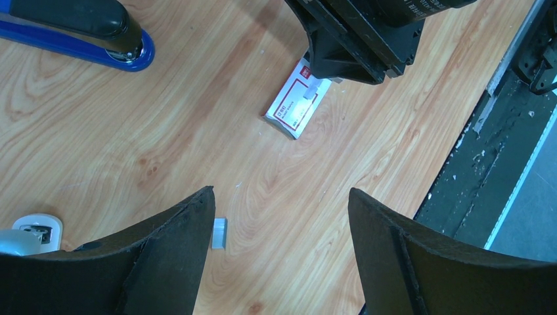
In the gripper's forward direction, the gap from the tips to the blue stapler at pixel (87,29) measures 9 centimeters.
